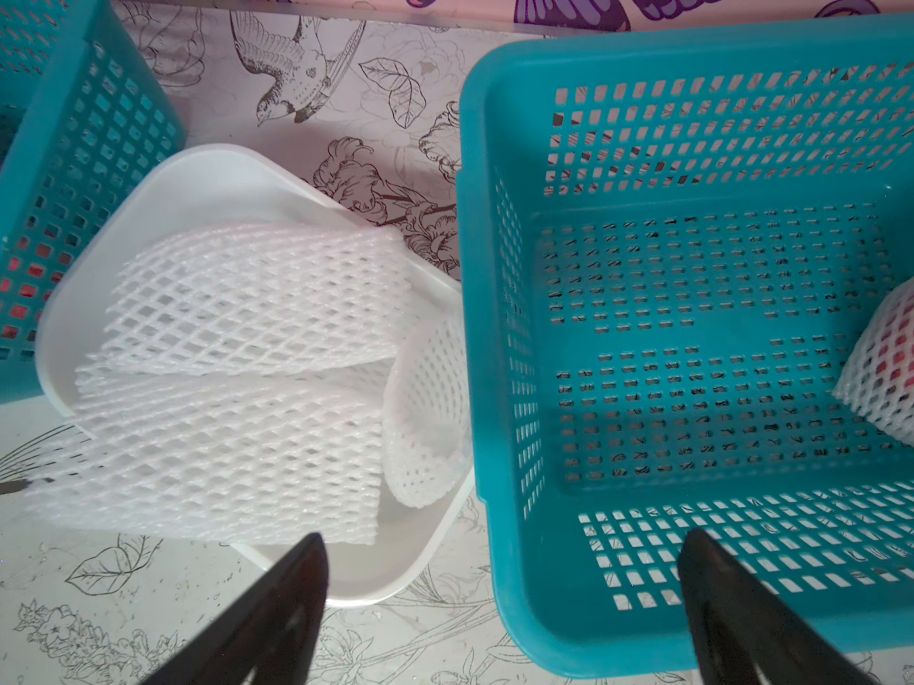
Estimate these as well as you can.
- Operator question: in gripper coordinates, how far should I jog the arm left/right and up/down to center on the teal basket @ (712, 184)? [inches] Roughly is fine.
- 6in to the right / 2in up.
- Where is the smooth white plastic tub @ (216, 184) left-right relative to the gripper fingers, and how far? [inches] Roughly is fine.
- 7in to the left.
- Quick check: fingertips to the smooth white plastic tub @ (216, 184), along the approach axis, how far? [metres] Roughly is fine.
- 0.19m.
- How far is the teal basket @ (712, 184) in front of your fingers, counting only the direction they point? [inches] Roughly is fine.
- 9in.
